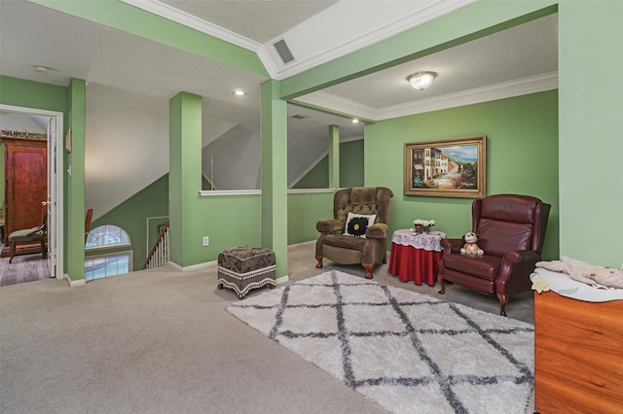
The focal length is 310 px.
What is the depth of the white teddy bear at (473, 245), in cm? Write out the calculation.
Opposite edges: (471, 231), (471, 255)
Actual size ≈ 24.2 cm
Apparent size = 255 - 231 = 24 px
Depth = focal length * actual size / apparent size = 310 * 24.2 / 24 = 312.6 cm
